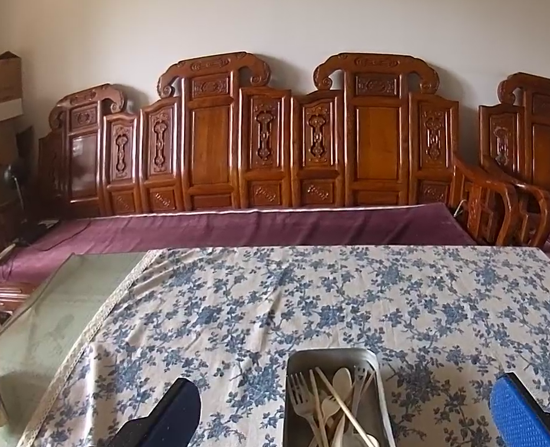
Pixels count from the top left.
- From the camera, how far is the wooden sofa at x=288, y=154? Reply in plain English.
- The depth is 1.51 m.
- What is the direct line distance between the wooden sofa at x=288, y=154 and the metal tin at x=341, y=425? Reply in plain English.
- That's roughly 1.25 m.
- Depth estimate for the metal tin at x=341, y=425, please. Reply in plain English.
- 0.38 m from the camera.
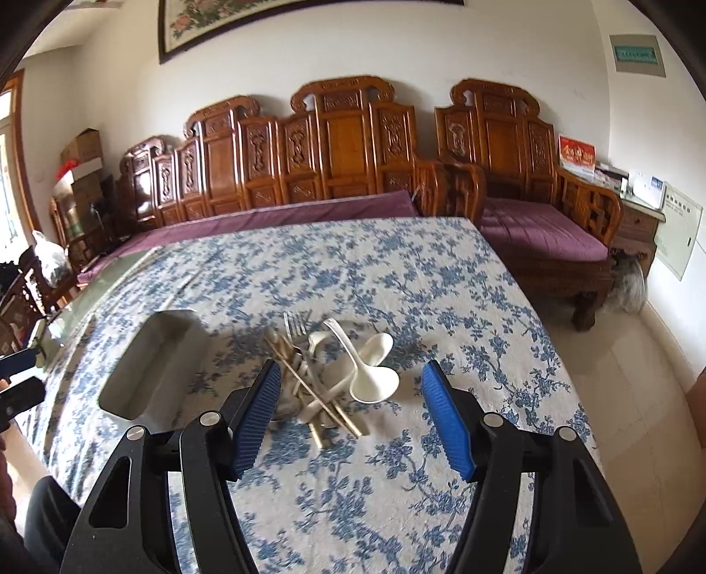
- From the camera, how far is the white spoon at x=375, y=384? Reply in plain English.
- The depth is 0.31 m.
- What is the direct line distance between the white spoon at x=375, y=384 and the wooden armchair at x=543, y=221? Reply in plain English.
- That's roughly 1.04 m.
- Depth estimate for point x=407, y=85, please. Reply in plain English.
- 1.04 m from the camera.
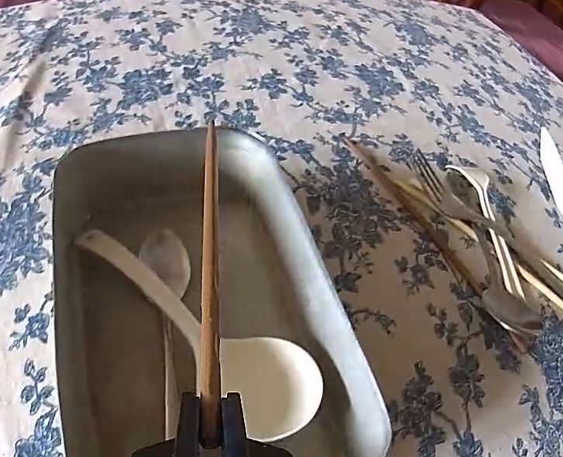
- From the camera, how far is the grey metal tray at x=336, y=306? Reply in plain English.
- The depth is 0.20 m.
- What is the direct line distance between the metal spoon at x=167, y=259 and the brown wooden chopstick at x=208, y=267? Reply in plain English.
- That's roughly 0.11 m.
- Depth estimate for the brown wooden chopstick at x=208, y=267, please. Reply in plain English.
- 0.15 m from the camera.
